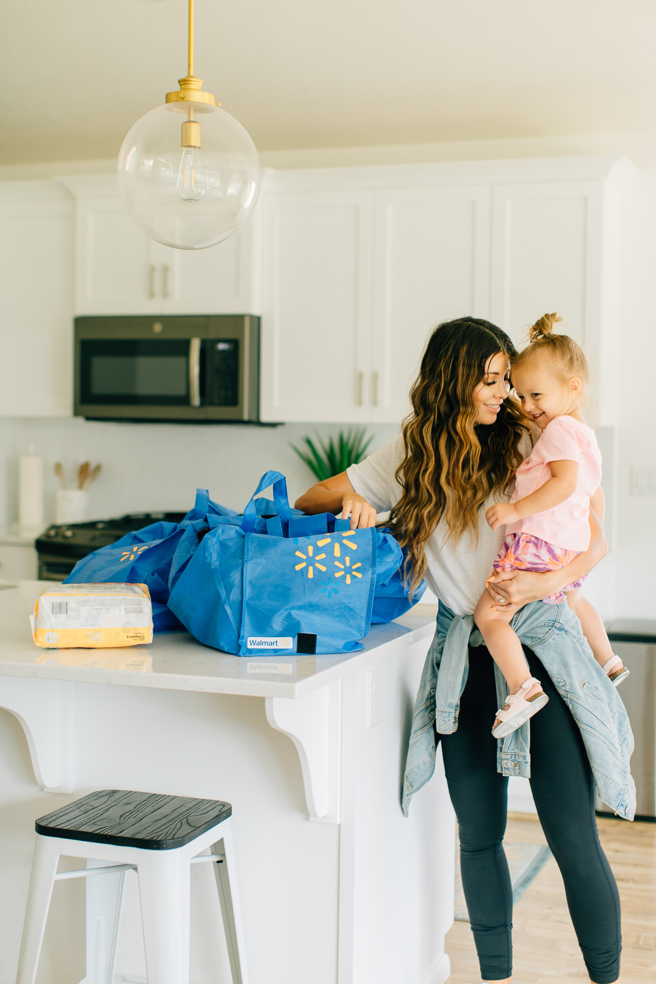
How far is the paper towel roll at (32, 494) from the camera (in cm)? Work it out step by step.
Edges: (31, 454), (31, 531)
Physical span: about 35.2 cm
Span in the image = 531 - 454 = 77 px
Focal length: about 900 px
Depth = focal length * physical span / span in the image = 900 * 35.2 / 77 = 411.4 cm
